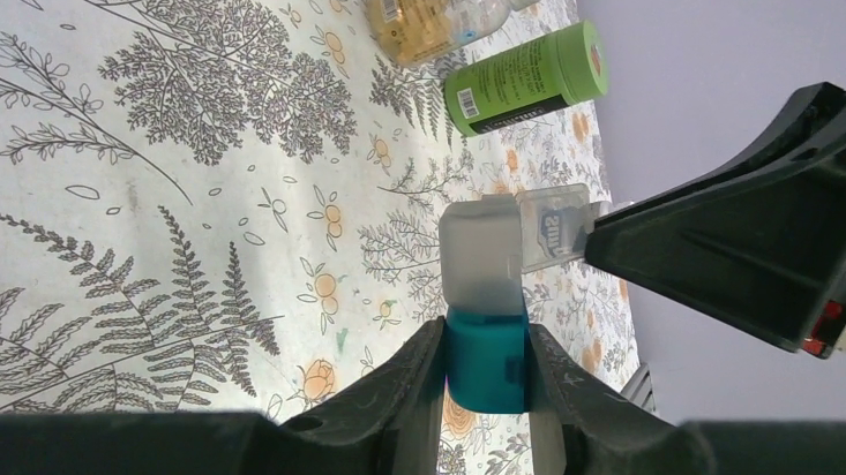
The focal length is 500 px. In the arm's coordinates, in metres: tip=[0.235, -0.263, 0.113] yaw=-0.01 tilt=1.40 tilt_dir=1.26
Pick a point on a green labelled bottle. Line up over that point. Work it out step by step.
Green labelled bottle: at (545, 75)
Going straight down, the gripper lands at: (257, 362)
Error right in the image ≈ 0.114 m
Error up in the image ≈ 0.198 m
Image right, in the arm's axes = (cos(yaw), sin(yaw)) = (cos(-0.01), sin(-0.01)) = (1.000, -0.010)
Image up, in the arm's axes = (-sin(yaw), cos(yaw)) = (0.010, 1.000)
Move = error right · image right + error up · image up = 0.114 · (1.000, -0.010) + 0.198 · (0.010, 1.000) = (0.116, 0.197) m
Target = tip + move = (0.235, -0.263) + (0.116, 0.197) = (0.351, -0.066) m
Distance to move = √(0.116² + 0.197²) = 0.229 m
Lined up to begin with (within 0.02 m)? 0.229 ≥ 0.02, so no
